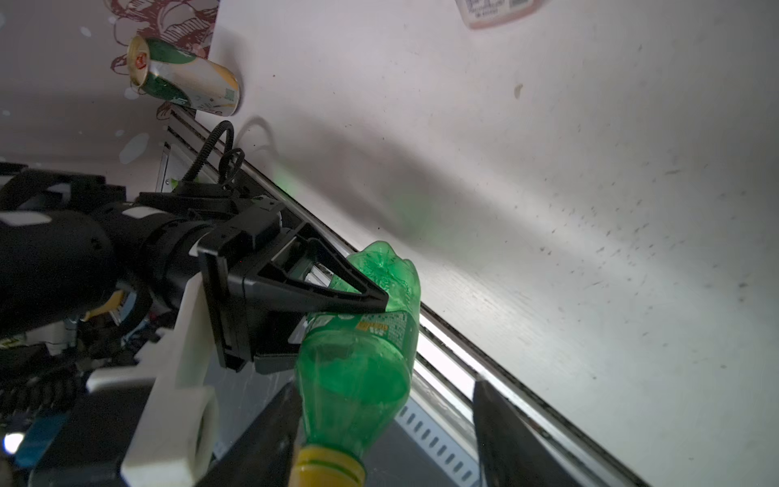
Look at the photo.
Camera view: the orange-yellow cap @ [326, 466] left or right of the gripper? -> The answer is left.
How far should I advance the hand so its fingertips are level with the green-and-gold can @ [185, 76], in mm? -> 330 mm along the approach axis.
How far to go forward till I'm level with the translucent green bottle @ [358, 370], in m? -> Looks like 0.029 m.
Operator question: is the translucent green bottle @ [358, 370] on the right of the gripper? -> No.
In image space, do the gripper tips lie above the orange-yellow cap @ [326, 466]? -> Yes.
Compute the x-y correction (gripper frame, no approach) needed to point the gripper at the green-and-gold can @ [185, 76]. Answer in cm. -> Move 25.9 cm left and 10.7 cm up.
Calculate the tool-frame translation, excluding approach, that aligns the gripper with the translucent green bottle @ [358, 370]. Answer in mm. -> It's 15 mm left and 23 mm down.
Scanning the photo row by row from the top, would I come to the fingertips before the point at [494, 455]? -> Yes.
